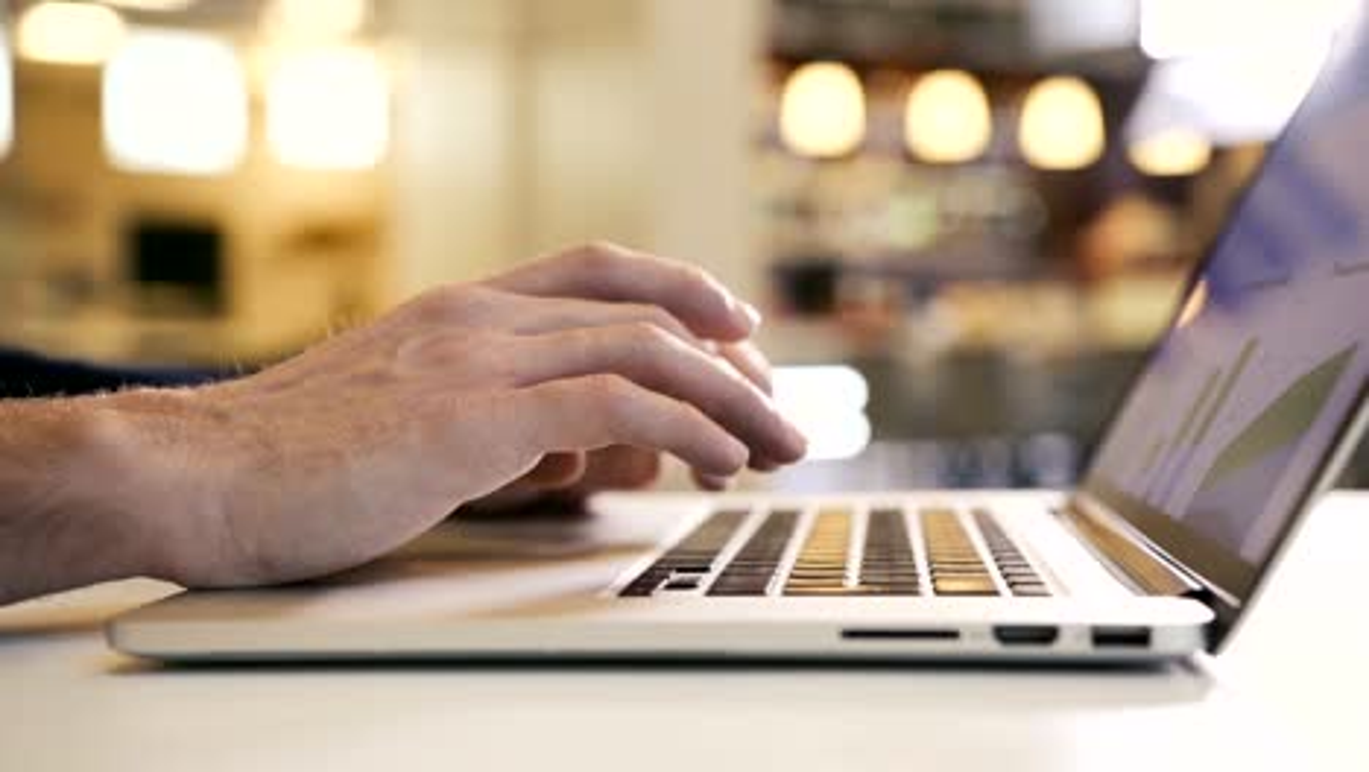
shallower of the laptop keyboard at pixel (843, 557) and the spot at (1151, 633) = the spot at (1151, 633)
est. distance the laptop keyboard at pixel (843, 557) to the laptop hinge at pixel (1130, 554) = 6.5cm
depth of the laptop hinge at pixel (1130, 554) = 60.5cm
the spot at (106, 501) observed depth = 56.2cm
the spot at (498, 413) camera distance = 57.3cm
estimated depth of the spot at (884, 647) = 51.1cm
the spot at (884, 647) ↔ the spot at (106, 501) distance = 17.1cm
